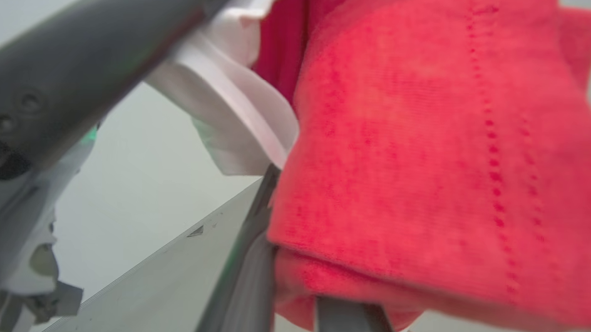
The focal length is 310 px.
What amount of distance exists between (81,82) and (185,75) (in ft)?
0.085

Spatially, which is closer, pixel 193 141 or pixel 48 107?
pixel 48 107

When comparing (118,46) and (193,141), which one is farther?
(193,141)

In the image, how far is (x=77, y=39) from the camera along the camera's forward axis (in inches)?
2.49

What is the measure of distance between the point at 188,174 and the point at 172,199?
70 mm

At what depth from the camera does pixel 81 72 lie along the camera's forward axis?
0.213ft

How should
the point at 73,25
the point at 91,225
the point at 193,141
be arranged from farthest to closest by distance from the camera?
the point at 193,141, the point at 91,225, the point at 73,25

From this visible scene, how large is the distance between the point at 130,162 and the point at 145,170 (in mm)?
38

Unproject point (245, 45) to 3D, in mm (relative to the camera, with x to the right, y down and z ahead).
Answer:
(-14, -35, 85)

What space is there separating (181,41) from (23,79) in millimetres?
35

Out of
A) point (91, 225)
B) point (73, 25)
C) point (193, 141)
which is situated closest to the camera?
point (73, 25)

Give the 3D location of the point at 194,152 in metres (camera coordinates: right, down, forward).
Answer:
(-0.247, -0.032, 0.745)

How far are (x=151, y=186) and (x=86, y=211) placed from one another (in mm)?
136

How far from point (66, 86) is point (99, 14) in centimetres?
1.8

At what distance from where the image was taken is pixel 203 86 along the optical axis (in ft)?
0.281

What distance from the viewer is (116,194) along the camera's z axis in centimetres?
63.5

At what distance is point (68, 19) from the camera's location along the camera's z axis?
0.205ft

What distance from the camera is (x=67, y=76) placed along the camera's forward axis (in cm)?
6.4

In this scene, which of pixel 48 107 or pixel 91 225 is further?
pixel 91 225

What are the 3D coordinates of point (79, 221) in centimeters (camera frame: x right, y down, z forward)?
(-41.8, 10.9, 58.4)

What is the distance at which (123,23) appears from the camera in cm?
6.6

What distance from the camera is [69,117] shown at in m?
0.067

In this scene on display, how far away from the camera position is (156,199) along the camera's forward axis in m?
0.693
